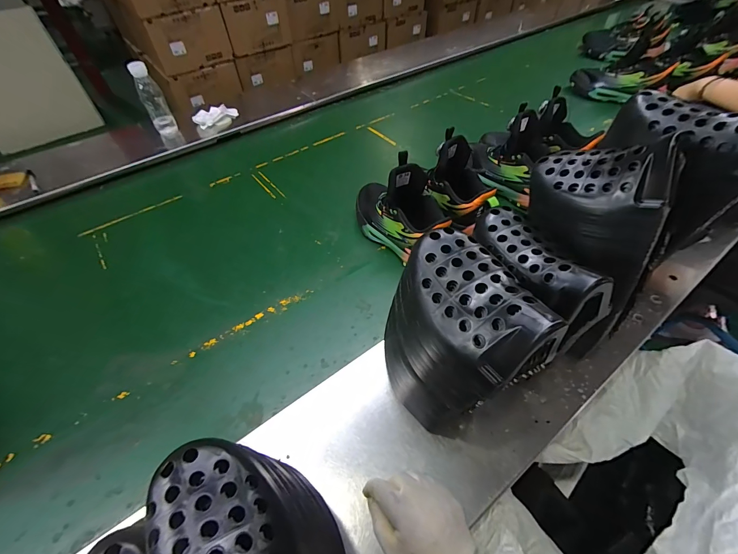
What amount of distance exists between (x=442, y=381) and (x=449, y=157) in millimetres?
447

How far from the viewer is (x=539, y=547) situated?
17.70 inches

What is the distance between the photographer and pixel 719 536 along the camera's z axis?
40.2 centimetres

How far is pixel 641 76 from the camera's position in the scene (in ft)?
3.166

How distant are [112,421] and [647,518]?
2.728 ft

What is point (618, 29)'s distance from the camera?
123.3cm

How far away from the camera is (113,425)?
0.476m

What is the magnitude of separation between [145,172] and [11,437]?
66.9cm

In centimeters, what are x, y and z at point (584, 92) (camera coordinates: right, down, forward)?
(68.0, -58.6, 106.7)

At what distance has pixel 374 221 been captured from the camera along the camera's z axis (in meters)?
0.661

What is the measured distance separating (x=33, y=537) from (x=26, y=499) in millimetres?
53

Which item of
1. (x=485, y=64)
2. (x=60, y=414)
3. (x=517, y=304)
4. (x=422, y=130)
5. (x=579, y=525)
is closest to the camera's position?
(x=517, y=304)

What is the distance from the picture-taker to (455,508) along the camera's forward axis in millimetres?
345

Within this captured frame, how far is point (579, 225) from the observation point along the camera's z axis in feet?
1.205

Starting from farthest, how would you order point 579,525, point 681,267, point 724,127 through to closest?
point 681,267 → point 579,525 → point 724,127

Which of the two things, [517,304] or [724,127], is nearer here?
[517,304]

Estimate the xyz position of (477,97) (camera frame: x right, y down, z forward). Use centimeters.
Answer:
(35.1, -58.5, 109.1)

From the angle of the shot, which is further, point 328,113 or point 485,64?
point 485,64

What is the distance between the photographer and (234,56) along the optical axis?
231.2 centimetres

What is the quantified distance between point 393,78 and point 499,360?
4.040 ft

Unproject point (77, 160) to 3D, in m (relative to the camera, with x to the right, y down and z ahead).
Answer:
(-0.773, -0.308, 0.870)

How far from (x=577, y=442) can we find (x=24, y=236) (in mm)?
1141

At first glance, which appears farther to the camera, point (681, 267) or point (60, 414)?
point (681, 267)
